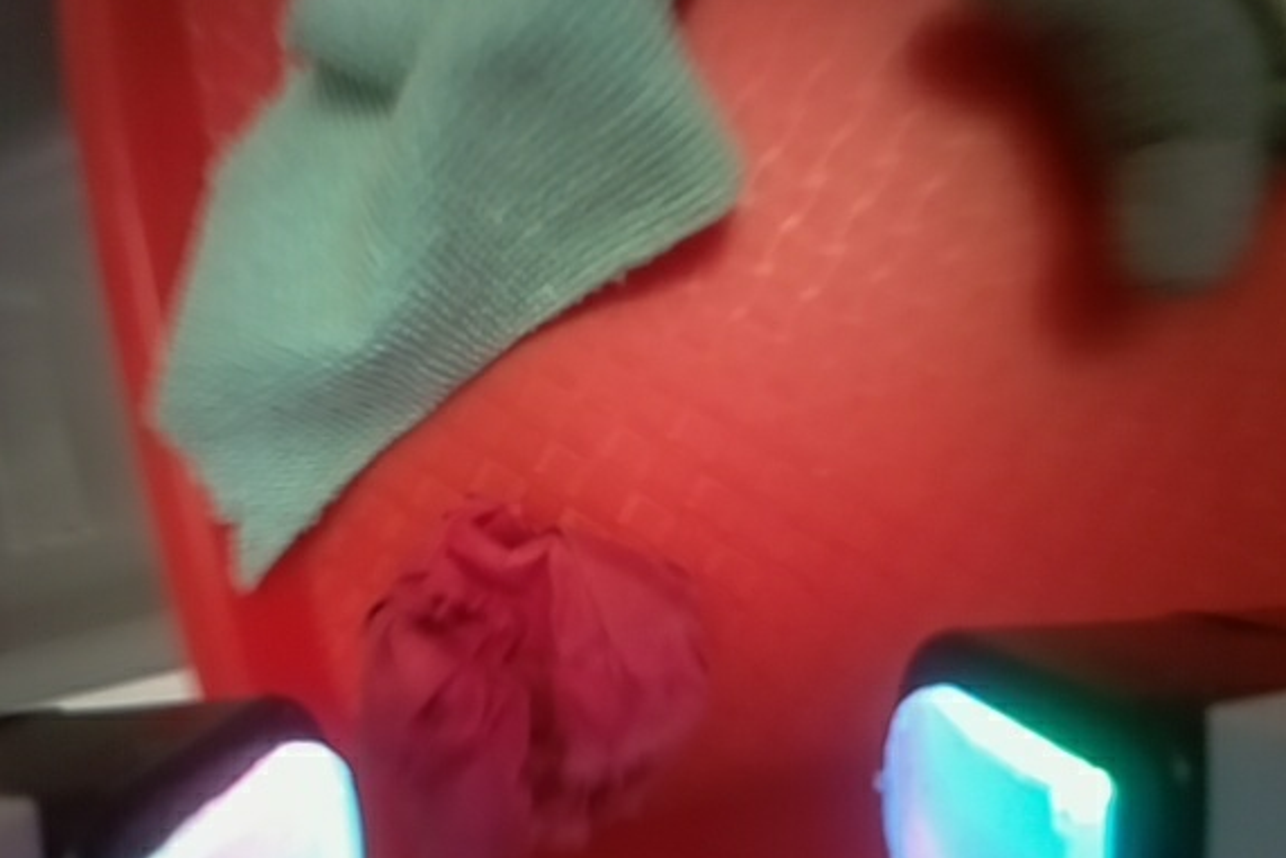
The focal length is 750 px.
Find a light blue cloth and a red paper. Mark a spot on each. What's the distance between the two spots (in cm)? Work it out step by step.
Light blue cloth: pixel (492, 136), depth ≈ 9.7 cm
Red paper: pixel (537, 660), depth ≈ 9.5 cm
Gap in the image plane ≈ 6.9 cm
Depth gap = 9.7 - 9.5 = 0.2 cm
Distance = √(gap in the image plane² + depth gap²) = √(6.9² + 0.2²) = 6.9 cm
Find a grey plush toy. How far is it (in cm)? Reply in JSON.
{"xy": [1212, 50], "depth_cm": 8.4}
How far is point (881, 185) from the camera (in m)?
0.115
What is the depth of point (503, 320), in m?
0.117
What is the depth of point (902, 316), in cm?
11.6
